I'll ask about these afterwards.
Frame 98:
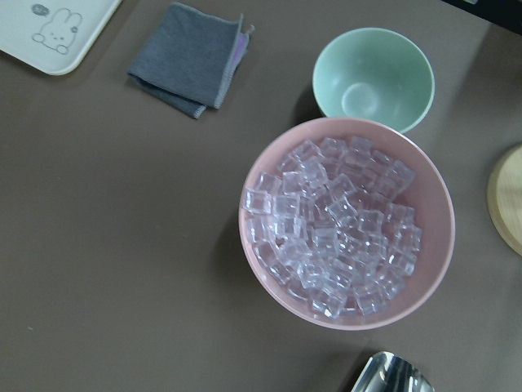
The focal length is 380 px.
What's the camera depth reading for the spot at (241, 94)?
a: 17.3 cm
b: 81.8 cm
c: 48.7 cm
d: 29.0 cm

c

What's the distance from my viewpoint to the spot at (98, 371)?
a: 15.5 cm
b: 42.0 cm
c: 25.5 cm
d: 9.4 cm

b

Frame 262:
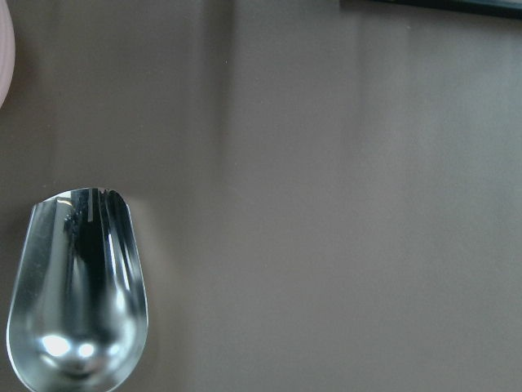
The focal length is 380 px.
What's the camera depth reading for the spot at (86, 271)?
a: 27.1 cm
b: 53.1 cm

a

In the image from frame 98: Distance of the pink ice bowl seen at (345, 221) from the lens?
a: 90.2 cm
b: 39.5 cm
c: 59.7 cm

b

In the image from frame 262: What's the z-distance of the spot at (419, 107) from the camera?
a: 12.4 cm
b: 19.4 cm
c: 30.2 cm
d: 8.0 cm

c

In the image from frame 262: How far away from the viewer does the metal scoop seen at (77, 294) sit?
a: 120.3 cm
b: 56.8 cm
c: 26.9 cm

c

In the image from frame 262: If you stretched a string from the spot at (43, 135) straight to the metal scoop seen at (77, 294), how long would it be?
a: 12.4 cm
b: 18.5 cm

a

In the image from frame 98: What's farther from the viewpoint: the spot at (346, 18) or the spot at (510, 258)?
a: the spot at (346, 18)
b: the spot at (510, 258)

a

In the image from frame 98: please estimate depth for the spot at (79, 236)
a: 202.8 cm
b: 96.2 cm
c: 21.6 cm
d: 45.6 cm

d

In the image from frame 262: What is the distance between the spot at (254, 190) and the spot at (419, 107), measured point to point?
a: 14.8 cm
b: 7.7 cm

a

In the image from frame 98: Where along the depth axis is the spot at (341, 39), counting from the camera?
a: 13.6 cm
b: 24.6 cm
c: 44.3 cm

c

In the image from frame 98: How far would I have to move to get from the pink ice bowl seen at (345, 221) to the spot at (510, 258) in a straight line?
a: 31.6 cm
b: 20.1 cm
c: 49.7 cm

b

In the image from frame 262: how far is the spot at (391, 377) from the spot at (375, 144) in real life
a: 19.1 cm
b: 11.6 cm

a

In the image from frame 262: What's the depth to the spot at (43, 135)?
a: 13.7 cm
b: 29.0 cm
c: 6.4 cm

b

